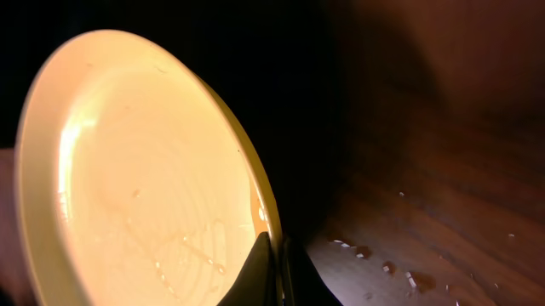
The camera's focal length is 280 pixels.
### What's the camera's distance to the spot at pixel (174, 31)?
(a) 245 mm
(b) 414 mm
(a)

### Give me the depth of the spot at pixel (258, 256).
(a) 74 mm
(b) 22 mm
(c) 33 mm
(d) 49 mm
(a)

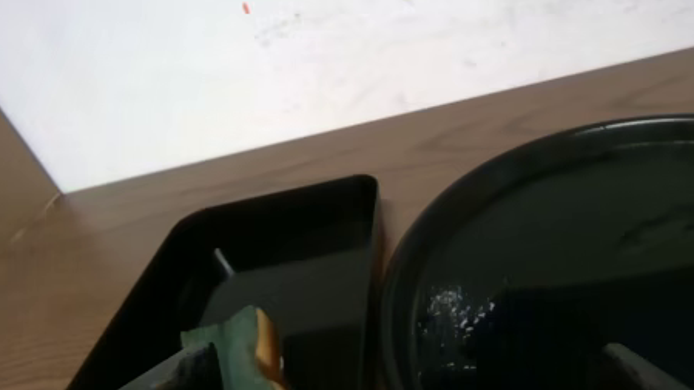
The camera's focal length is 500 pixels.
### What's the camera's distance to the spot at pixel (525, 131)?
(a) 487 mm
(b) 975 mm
(a)

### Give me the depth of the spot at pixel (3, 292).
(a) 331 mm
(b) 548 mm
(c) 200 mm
(b)

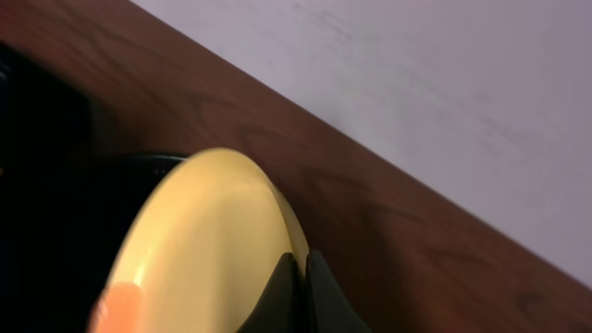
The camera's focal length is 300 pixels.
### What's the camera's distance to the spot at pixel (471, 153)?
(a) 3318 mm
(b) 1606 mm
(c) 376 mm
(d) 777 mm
(c)

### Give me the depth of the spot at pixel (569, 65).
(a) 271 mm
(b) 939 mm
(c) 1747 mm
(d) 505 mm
(a)

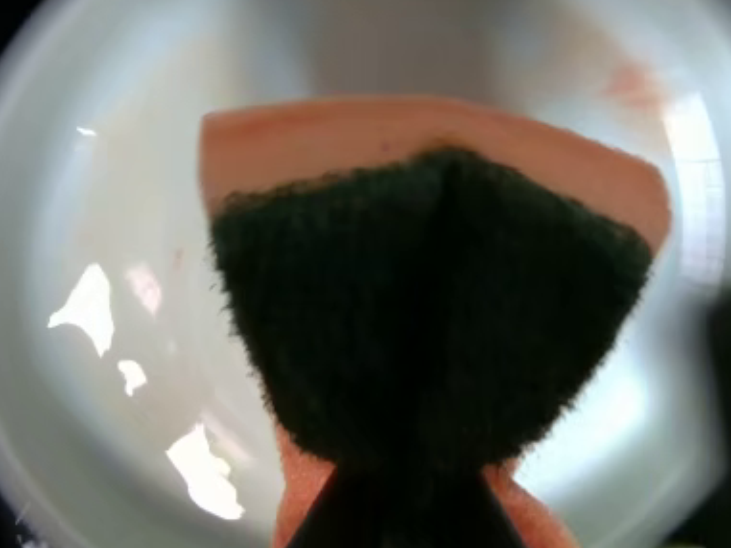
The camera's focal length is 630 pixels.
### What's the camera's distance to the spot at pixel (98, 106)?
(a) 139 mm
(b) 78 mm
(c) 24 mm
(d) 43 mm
(a)

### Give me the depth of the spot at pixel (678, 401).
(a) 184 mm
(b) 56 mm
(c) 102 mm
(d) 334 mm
(a)

